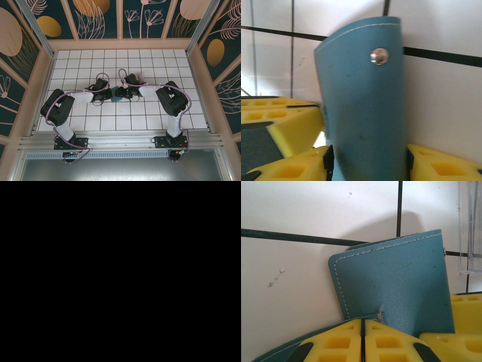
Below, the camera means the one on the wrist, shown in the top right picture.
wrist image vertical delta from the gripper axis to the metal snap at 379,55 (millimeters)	56 up
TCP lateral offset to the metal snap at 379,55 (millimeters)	4 right
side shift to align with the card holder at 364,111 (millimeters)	2 left
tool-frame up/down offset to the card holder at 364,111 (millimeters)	32 up
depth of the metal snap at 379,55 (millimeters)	66
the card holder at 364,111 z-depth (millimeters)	73
